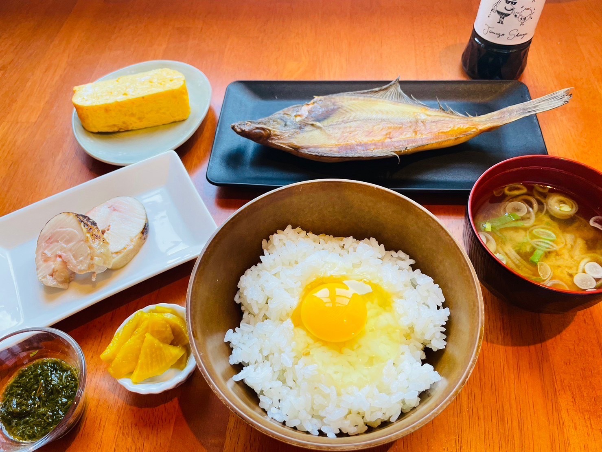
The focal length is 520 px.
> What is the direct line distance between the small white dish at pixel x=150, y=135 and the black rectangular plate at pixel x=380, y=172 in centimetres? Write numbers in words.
Twenty centimetres.
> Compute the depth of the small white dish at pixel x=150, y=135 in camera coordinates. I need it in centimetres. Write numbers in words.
Forty-five centimetres.
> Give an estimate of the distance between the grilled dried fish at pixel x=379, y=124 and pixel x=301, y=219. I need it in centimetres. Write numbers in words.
Thirteen centimetres.
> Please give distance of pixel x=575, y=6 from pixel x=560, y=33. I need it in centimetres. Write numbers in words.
Five centimetres.
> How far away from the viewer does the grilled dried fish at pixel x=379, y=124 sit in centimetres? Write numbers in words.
Forty-one centimetres.
